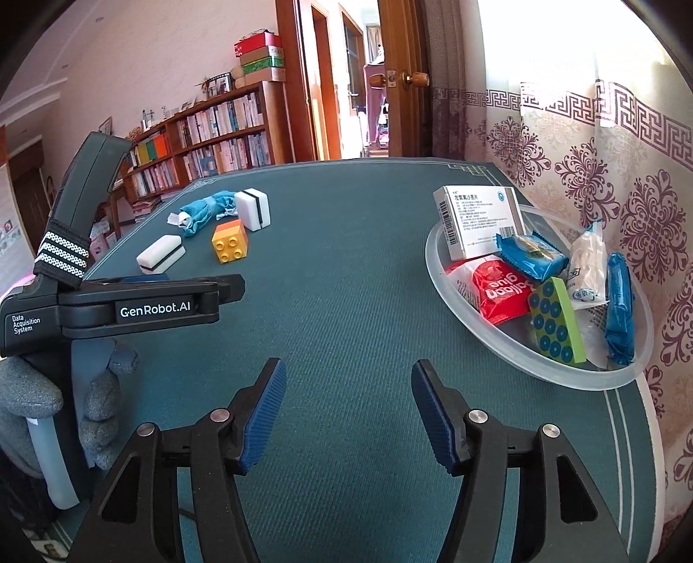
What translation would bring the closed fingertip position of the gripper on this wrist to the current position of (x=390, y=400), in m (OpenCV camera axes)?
(0.024, 0.026, 0.016)

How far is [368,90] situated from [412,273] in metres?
2.825

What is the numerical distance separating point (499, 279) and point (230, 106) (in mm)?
1692

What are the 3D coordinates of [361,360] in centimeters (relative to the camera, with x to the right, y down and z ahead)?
(0.9, 4.4, 16.9)

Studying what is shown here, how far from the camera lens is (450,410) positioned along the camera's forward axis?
0.257ft

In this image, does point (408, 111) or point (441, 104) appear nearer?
point (408, 111)

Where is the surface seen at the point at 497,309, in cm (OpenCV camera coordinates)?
(10.1, 1.1, 15.9)

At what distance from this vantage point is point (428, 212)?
316mm

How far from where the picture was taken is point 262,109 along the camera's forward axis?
113.2cm

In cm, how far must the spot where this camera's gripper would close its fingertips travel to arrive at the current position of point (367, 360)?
4.2

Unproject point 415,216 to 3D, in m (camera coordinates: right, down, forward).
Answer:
(0.084, -0.094, 0.311)

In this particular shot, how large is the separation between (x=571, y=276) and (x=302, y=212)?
0.322 metres

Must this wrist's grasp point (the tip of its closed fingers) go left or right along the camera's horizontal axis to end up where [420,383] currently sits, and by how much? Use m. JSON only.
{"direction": "right", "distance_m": 0.028}

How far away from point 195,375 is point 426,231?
26.3 cm

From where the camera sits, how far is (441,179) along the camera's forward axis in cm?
40.8

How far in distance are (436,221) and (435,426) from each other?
268 mm

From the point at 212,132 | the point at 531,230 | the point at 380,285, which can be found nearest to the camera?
the point at 380,285

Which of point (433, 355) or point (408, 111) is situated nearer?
point (433, 355)

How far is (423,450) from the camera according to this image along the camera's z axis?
0.120m

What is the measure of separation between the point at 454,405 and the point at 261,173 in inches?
23.63

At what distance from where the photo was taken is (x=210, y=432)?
6.4 cm

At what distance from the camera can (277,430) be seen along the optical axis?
13.7cm

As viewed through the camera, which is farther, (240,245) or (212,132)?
(212,132)

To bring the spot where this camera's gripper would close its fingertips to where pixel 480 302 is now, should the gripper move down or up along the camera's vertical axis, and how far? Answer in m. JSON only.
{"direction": "up", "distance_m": 0.030}

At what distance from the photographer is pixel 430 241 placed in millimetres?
204

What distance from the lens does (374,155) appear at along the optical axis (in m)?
3.111

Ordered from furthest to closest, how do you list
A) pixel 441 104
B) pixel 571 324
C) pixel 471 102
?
1. pixel 441 104
2. pixel 471 102
3. pixel 571 324
